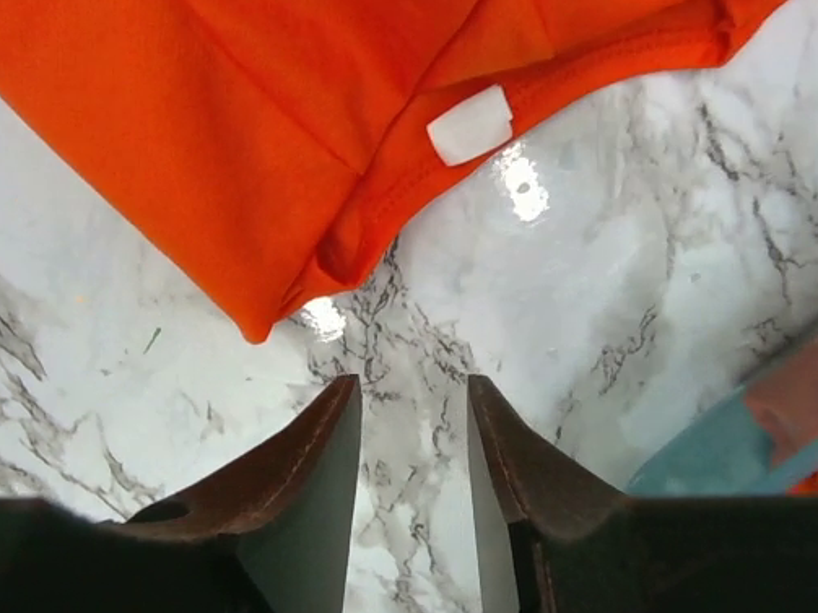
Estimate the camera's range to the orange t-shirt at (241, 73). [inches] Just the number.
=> 7.6
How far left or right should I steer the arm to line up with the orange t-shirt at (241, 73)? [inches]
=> 2.1 to the left
